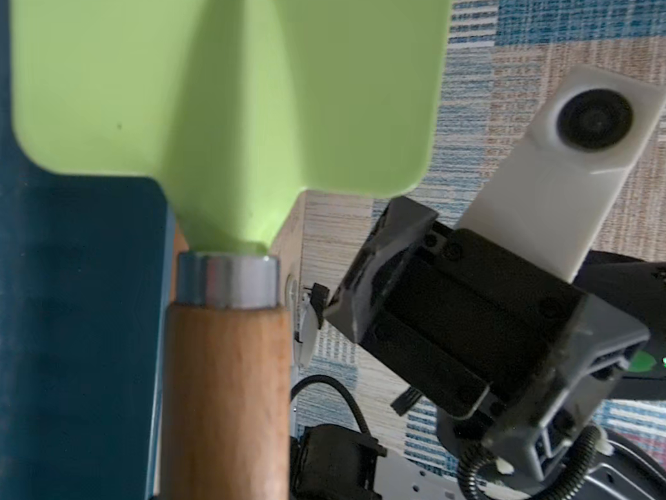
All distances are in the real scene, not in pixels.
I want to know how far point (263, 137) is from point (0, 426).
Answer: 17.8 cm
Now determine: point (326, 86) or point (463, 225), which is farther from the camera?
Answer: point (463, 225)
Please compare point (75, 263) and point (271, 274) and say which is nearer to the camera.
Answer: point (271, 274)
